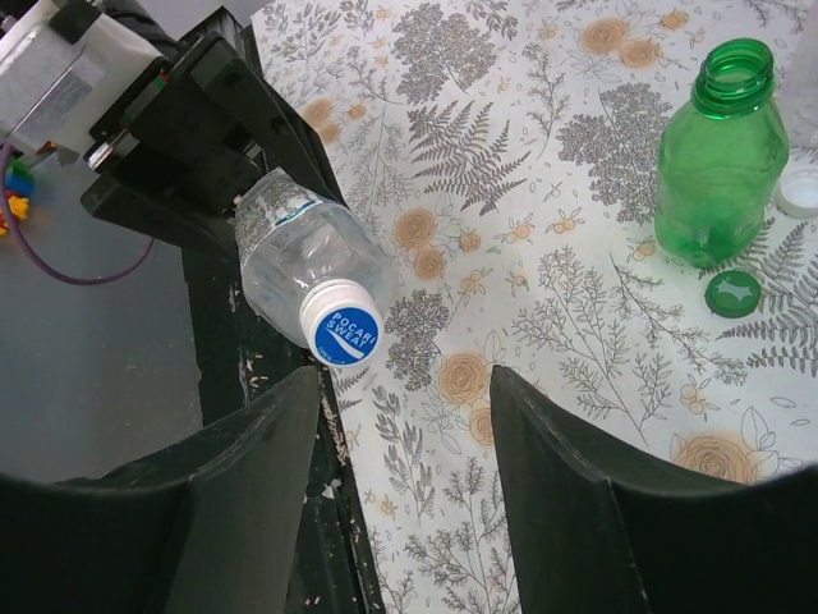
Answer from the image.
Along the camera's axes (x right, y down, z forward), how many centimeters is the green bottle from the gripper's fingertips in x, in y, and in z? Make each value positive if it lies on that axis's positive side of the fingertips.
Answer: (15.2, -9.5, 9.0)
